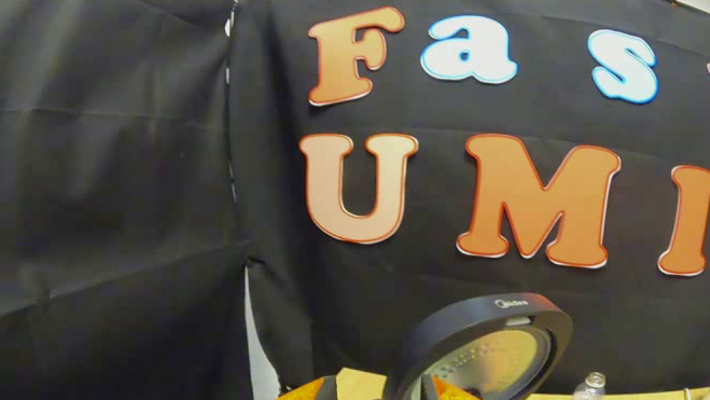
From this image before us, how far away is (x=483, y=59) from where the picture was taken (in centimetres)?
73.4

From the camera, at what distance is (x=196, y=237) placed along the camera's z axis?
83.7 cm

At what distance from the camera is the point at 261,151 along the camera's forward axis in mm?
999

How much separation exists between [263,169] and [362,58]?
45.9 centimetres

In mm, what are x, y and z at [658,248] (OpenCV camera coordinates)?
(701, 99, 559)

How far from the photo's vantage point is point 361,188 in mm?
866

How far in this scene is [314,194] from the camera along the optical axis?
93.9cm

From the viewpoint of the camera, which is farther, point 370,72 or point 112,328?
point 370,72

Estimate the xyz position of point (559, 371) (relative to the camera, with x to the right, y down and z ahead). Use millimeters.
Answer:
(507, 467, 638)

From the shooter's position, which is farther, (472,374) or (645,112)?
(645,112)

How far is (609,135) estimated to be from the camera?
0.617m

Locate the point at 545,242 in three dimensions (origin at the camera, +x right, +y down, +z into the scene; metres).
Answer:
(0.426, 0.097, 0.680)

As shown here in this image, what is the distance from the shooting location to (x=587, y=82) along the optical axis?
2.087ft

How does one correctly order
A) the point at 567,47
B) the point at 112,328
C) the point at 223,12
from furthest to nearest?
the point at 223,12
the point at 567,47
the point at 112,328

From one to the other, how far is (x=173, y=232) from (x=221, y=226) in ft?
0.632

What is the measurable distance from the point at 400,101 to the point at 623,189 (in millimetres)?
578

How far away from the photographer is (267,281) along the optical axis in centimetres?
103.1

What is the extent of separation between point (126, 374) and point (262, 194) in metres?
0.677

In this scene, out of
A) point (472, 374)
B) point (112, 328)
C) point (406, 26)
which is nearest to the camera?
point (472, 374)

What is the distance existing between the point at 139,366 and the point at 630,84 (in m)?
1.364

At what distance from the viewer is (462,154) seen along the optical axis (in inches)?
29.52

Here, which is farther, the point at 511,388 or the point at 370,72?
the point at 370,72

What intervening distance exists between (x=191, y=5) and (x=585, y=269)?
4.431 ft
